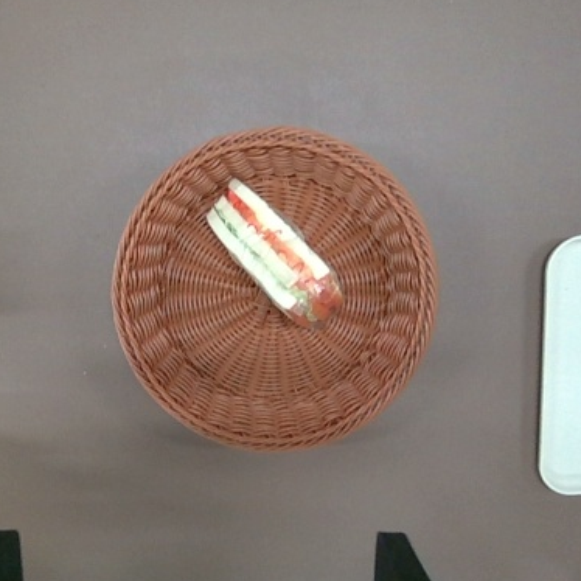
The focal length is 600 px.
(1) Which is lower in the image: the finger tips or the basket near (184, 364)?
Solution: the finger tips
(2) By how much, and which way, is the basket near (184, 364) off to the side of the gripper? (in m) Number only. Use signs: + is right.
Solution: -0.049
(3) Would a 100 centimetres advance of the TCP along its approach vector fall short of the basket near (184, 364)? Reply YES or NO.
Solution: NO
